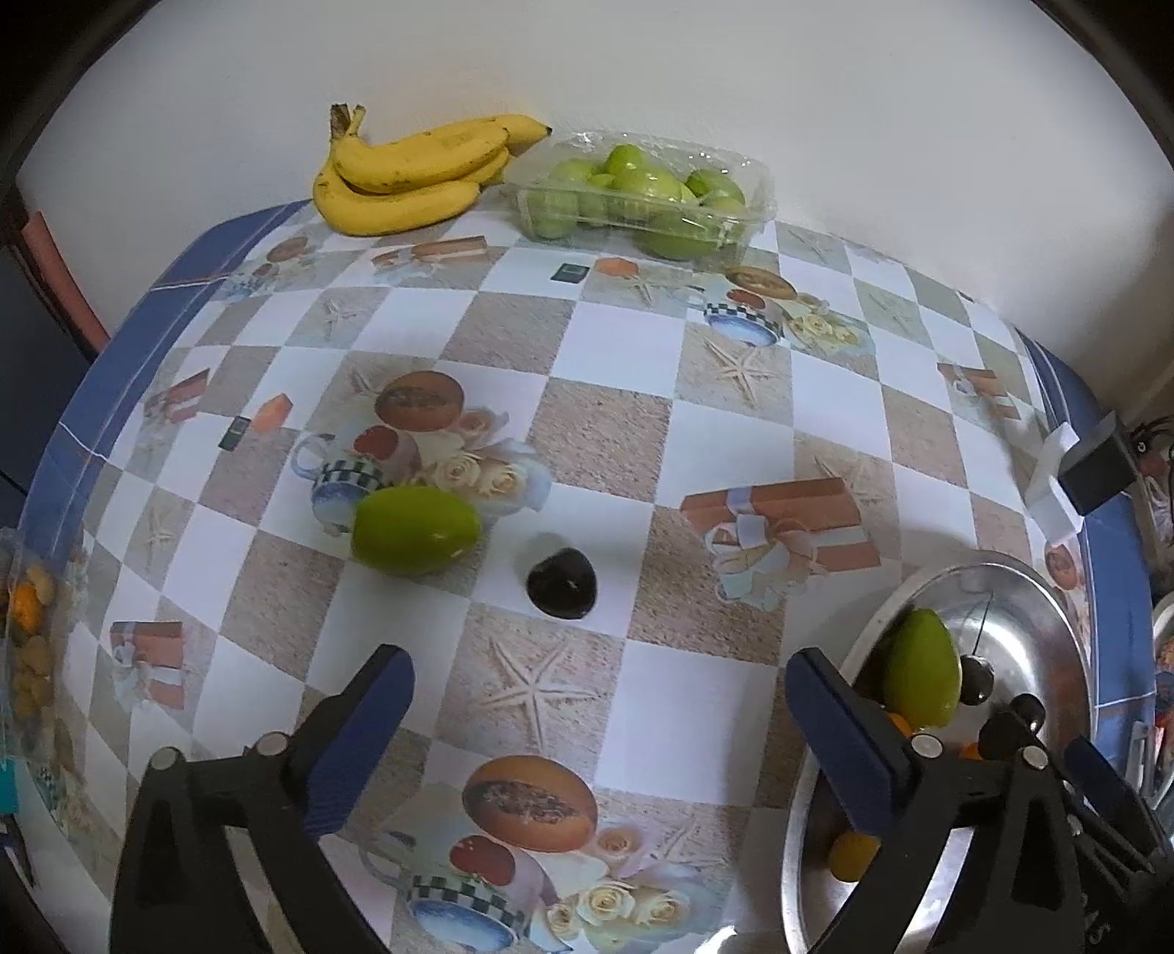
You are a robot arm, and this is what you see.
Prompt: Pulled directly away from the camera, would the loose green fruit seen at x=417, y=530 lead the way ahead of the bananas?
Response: no

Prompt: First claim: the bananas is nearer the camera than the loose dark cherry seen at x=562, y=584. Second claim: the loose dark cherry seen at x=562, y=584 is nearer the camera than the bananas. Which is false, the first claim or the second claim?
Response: the first claim

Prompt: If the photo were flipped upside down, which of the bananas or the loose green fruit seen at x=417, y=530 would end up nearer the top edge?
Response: the loose green fruit

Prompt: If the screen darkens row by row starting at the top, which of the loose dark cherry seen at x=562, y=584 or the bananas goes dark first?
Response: the bananas

